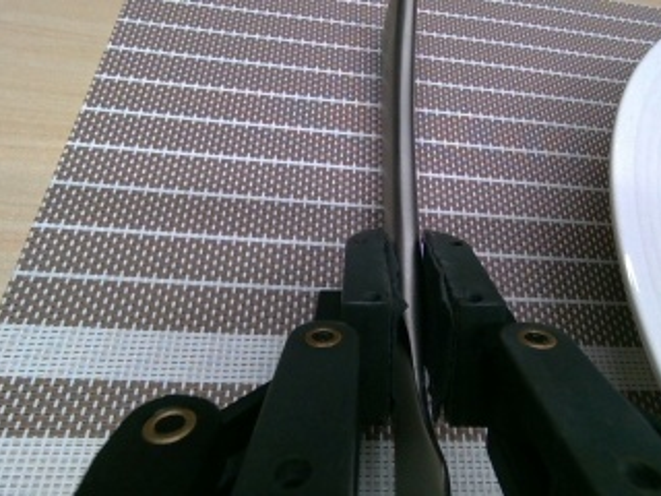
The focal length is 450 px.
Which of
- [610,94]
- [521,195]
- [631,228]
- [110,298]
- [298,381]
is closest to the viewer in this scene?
[298,381]

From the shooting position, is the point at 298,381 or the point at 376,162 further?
the point at 376,162

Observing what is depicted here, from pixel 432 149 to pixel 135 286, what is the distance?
0.297 feet

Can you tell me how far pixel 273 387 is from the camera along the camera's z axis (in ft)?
0.201

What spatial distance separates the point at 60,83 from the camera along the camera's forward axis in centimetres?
13.6

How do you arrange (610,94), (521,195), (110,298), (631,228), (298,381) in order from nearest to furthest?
(298,381)
(631,228)
(110,298)
(521,195)
(610,94)

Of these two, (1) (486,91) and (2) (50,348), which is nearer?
(2) (50,348)

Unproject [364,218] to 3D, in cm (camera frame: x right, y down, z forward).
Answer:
(0.9, -0.8, 11.7)

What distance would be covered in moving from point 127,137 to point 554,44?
0.154 m

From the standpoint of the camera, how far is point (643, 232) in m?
0.087

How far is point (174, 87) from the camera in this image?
0.456ft

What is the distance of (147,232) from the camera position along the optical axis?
11.7 cm

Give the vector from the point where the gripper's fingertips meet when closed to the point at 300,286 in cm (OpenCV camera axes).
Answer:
(-2.6, 0.2, 0.0)

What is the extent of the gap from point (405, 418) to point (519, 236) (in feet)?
0.217

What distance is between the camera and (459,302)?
75 mm

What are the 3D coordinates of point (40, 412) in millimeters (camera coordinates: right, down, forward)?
(-59, 34, 96)

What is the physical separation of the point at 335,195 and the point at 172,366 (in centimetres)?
6.0

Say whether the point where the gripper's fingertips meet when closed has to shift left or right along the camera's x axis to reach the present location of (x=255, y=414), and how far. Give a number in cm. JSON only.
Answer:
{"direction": "left", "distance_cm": 3.1}

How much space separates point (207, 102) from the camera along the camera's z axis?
0.138 m

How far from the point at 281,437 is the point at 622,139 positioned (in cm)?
9.6

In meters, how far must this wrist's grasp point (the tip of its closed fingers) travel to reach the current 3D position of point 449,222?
0.024

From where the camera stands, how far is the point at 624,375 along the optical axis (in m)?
0.107

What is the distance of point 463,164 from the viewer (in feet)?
0.441

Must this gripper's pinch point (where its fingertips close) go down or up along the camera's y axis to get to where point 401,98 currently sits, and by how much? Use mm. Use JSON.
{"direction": "up", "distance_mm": 47}

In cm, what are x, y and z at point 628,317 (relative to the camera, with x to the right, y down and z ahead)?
(8.1, 1.9, 11.5)

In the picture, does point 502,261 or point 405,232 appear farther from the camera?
point 502,261
